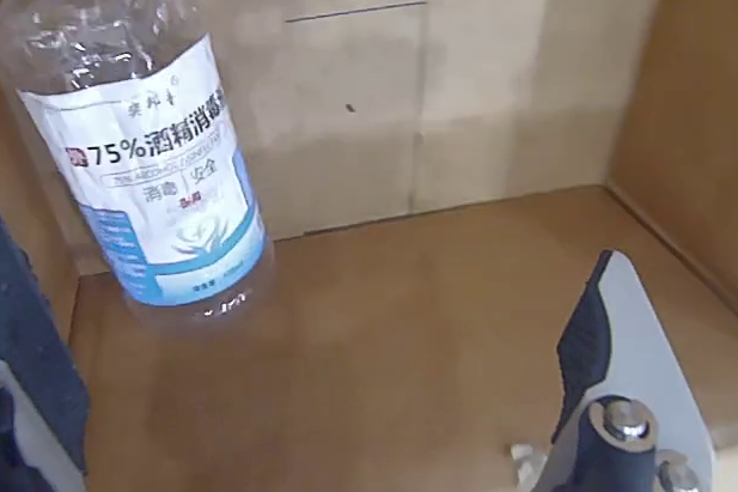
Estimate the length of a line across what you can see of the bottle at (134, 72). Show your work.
True size: about 6.3 cm
Edge pixels: (28, 109), (211, 46)
Apparent size = sqrt((211 - 28)^2 + (109 - 46)^2) = 194 px
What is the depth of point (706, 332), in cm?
21.9
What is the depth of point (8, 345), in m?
0.099
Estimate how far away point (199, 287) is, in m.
0.224
